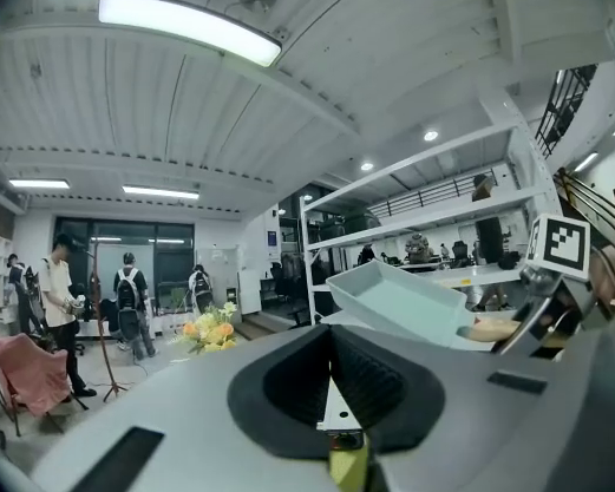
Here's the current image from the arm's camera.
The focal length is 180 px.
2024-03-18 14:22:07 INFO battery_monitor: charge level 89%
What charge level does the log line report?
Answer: 89%
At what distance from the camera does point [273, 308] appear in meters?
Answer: Approximately 4.40 m.
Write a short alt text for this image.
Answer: Gripper's view of a pale green tray by white shelves in a busy workspace.
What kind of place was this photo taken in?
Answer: A large indoor workspace or lab
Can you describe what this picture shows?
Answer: A wide-angle view over a grey gripper with black jaws shows a pale green tray in front of white shelving, with flowers and several people in a large indoor room behind.
